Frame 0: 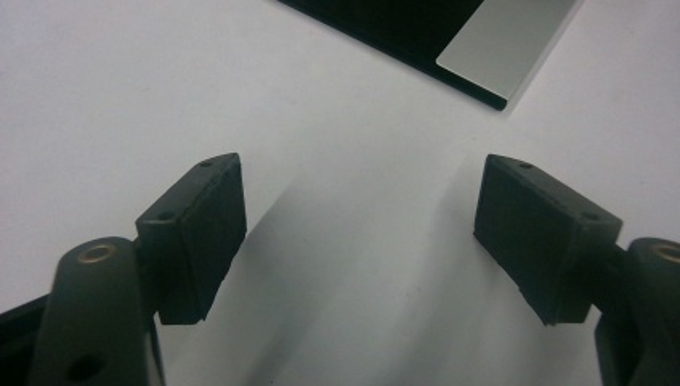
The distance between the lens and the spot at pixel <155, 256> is 6.3 centimetres.
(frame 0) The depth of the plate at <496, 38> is 13.8 centimetres.
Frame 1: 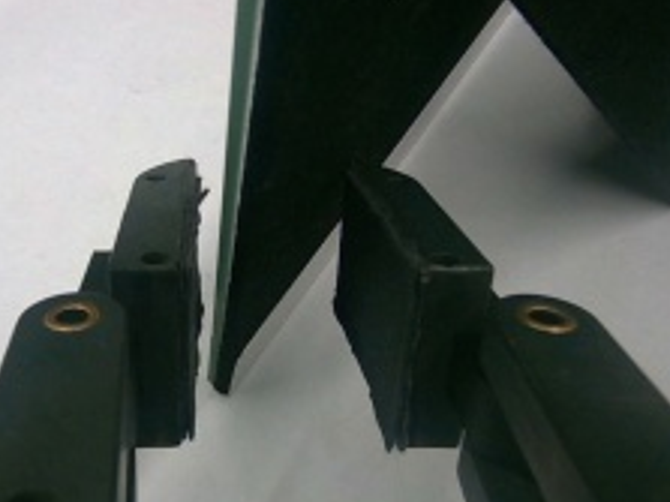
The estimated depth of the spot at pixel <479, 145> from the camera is 18.5 centimetres.
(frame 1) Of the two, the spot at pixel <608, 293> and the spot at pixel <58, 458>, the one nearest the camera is the spot at pixel <58, 458>.
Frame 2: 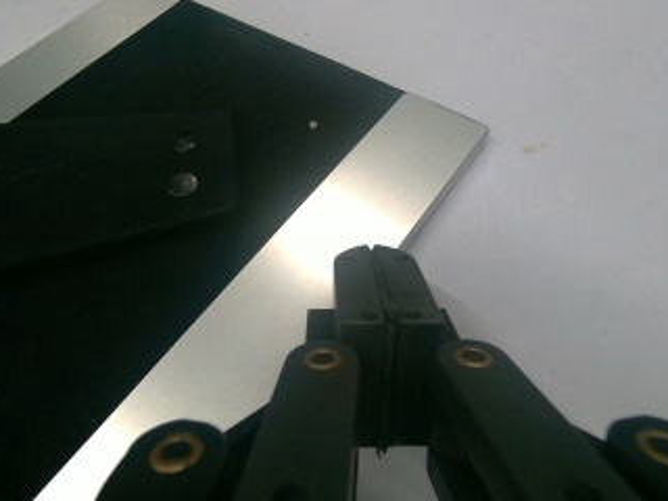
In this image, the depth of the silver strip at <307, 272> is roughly 12.0 centimetres.
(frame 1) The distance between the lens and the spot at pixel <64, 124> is 19.1 centimetres.
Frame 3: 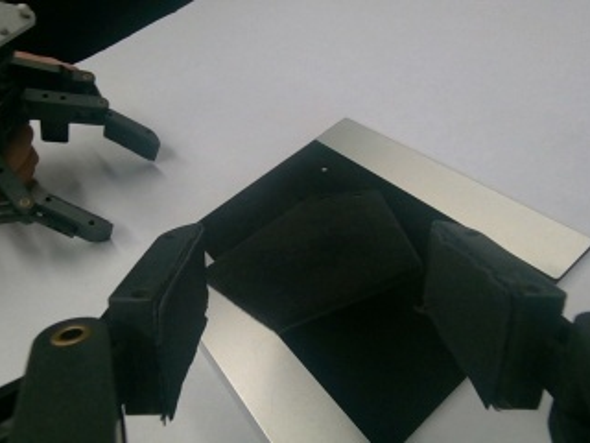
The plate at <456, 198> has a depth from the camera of 21.4 centimetres.
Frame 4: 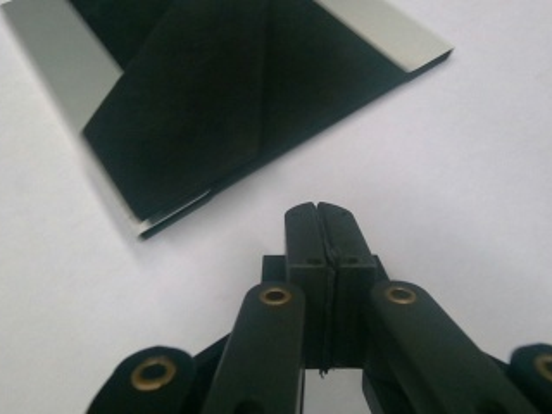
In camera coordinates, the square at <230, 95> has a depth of 15.8 centimetres.
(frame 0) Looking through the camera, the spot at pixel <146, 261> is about 6.3 centimetres away.
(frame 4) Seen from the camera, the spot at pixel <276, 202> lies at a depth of 13.9 centimetres.
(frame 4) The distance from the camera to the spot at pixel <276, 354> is 5.5 centimetres.
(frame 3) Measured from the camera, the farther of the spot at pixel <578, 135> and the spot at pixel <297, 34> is the spot at pixel <297, 34>.
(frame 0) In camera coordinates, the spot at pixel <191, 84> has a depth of 13.4 centimetres.
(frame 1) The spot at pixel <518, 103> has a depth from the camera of 19.4 centimetres.
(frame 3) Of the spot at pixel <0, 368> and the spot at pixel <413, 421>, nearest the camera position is the spot at pixel <413, 421>.
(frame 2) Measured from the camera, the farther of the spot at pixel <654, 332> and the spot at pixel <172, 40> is the spot at pixel <172, 40>.
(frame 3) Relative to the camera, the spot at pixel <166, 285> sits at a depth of 7.4 centimetres.
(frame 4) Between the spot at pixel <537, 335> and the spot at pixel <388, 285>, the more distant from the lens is the spot at pixel <537, 335>.
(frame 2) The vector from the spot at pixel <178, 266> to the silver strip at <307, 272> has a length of 3.4 centimetres.
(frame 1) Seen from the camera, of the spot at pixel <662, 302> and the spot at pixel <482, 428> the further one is the spot at pixel <662, 302>.
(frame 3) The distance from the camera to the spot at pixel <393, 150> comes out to 24.7 centimetres.
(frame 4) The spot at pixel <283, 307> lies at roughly 6.6 centimetres from the camera.
